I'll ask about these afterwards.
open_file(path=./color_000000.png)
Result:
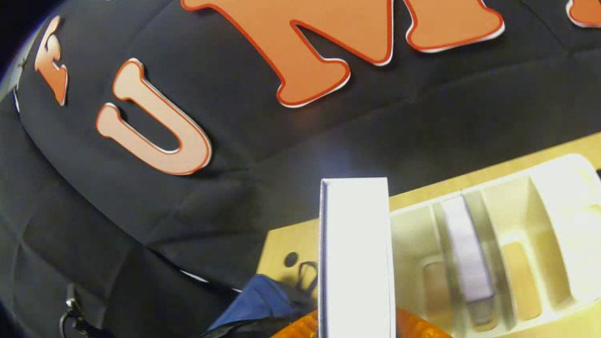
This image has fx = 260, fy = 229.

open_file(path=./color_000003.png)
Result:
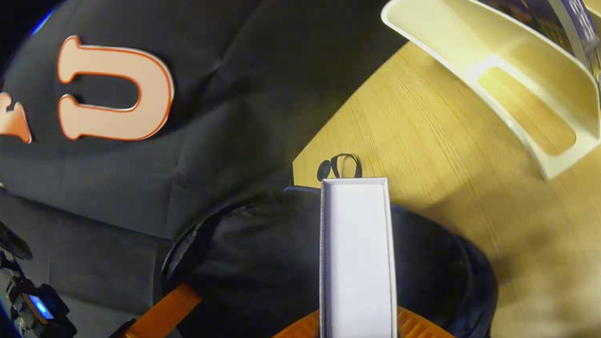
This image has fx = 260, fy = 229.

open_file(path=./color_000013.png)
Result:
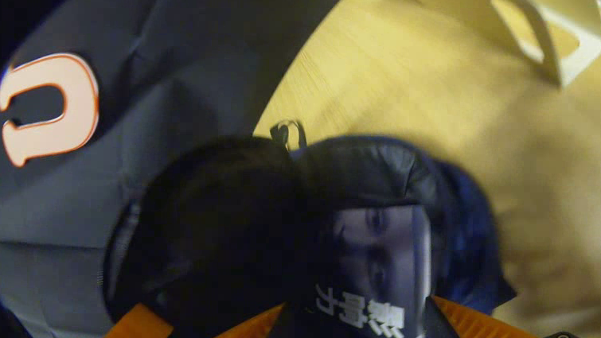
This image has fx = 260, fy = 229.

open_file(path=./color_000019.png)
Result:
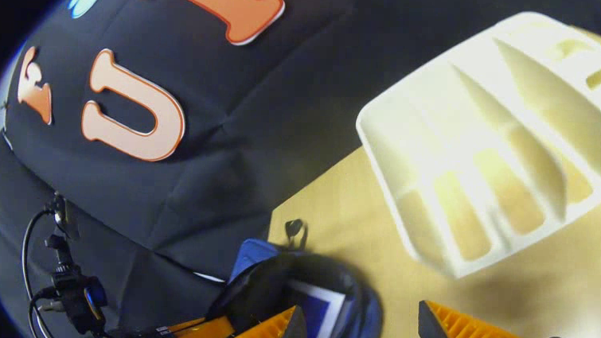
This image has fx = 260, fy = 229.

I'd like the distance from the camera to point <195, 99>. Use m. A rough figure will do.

0.52

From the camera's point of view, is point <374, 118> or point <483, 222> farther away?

point <374, 118>

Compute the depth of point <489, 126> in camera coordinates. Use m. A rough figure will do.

0.33

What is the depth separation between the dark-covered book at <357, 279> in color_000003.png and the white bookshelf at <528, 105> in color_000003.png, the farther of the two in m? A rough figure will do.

0.14

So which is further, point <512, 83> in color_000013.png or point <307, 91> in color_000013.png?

point <307, 91> in color_000013.png

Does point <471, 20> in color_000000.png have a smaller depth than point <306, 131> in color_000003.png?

yes

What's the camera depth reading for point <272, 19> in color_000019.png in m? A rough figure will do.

0.39

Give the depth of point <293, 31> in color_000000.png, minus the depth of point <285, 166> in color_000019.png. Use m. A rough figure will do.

-0.36

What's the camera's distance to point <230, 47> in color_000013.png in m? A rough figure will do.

0.43

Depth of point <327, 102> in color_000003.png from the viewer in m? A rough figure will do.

0.60

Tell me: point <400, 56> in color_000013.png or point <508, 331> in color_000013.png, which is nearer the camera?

point <508, 331> in color_000013.png

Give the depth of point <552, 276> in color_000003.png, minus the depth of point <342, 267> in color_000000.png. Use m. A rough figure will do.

0.06

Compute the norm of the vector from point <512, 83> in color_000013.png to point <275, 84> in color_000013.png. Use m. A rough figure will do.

0.47

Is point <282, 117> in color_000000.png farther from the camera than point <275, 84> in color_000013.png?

no

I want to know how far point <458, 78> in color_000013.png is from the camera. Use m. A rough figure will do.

0.21

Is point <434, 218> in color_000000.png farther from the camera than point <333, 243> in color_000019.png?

no

